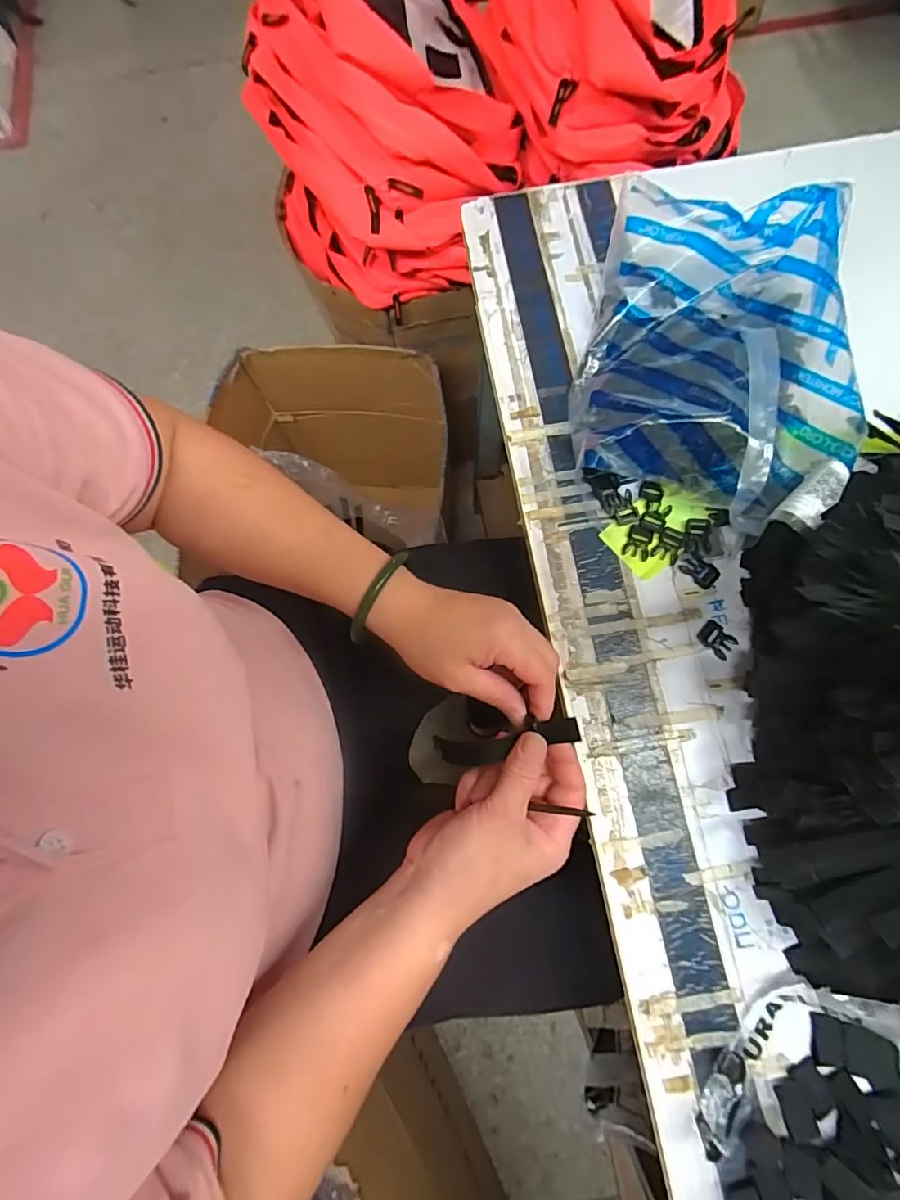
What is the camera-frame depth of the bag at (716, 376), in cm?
43.5
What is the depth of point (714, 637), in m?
0.423
